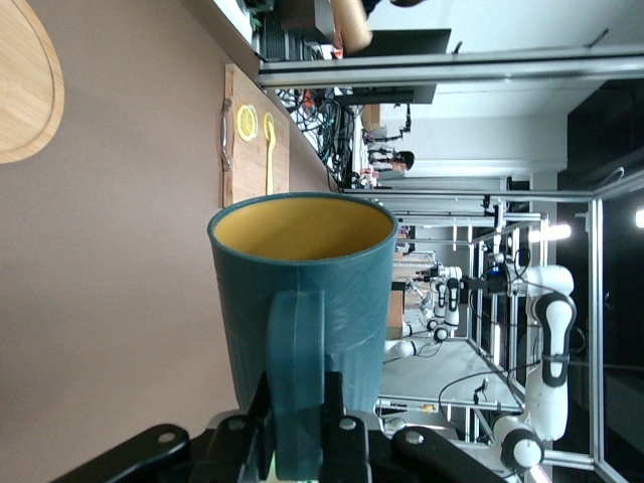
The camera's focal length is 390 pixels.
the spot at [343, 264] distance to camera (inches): 4.9
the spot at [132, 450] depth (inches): 4.0
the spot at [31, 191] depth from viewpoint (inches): 12.1
